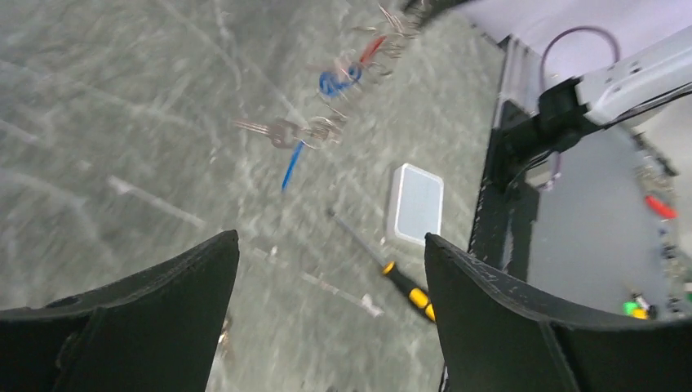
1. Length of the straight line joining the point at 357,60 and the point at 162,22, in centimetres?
Straight line: 26.4cm.
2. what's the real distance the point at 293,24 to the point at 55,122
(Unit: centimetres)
About 31.7cm.
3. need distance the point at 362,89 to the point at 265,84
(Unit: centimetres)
14.7cm
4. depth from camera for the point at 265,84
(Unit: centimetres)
45.1cm or so.
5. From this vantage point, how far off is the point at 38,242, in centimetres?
The point at 38,242 sits about 30.2cm away.
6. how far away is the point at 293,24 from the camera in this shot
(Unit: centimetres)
The depth is 50.2cm.
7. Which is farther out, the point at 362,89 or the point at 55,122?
the point at 362,89
